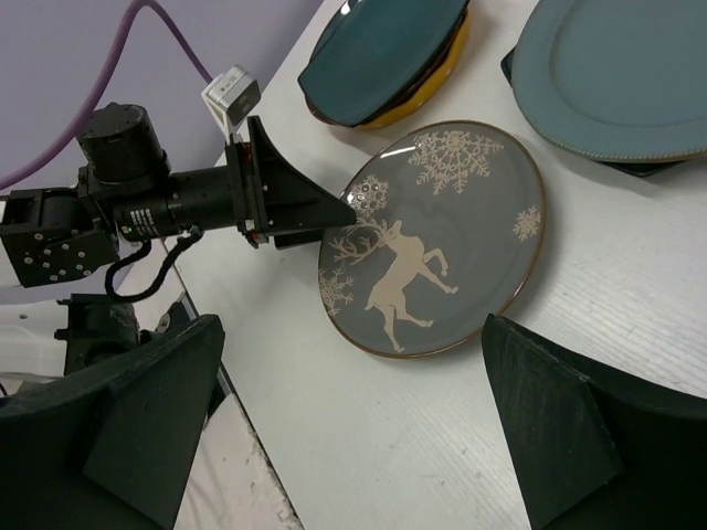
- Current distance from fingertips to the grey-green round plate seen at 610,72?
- Roughly 28.7 centimeters.
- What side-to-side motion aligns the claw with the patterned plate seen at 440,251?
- Just about 7.3 centimeters to the right.
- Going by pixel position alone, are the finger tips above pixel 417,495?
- Yes.
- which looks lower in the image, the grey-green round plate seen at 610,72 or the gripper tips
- In the image, the gripper tips appear lower than the grey-green round plate seen at 610,72.
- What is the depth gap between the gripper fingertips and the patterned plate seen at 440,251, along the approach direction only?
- 16.2 centimeters forward.
